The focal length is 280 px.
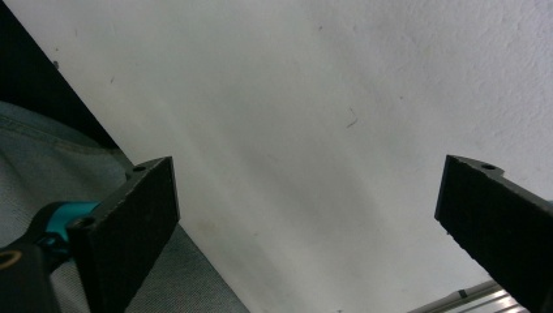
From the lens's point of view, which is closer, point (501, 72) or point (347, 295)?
point (501, 72)

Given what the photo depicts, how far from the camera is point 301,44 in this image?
12.0cm

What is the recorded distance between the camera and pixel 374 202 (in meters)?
0.14

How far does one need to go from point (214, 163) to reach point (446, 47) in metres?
0.11

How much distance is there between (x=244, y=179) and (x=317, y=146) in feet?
0.13

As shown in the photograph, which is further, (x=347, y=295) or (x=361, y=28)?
(x=347, y=295)

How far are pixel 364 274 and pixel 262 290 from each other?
0.182ft

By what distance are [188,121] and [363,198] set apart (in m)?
0.09

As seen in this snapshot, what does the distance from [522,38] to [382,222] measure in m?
0.10

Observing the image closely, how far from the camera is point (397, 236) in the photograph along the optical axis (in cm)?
14.1

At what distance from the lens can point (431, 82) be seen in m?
0.12

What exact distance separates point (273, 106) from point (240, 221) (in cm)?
6.0

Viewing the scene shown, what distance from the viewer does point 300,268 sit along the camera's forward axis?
15.0 cm

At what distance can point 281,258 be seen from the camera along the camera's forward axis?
0.489 feet

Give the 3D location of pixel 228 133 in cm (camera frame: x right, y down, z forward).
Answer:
(-2.2, -1.0, 13.2)

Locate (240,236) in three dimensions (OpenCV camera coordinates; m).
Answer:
(-0.018, 0.042, 0.147)

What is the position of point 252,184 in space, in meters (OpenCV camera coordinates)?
(-0.012, 0.014, 0.139)

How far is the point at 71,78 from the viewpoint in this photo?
0.13 metres

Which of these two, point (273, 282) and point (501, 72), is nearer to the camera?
point (501, 72)

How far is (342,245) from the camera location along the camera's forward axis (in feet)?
0.47

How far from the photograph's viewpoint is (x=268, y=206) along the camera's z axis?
5.56 inches
